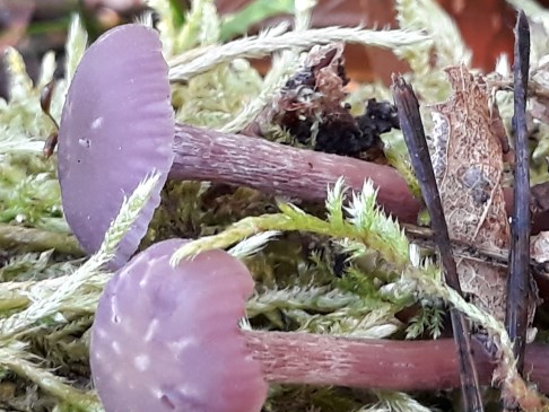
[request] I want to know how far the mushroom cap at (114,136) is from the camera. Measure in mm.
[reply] 124 mm
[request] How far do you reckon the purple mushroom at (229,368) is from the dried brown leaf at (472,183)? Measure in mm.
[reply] 38 mm
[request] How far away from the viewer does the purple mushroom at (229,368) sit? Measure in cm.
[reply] 11.1 cm
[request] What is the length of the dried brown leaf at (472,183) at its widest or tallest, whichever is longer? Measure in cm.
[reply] 2.9 cm
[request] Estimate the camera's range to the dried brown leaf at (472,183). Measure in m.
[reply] 0.131 m
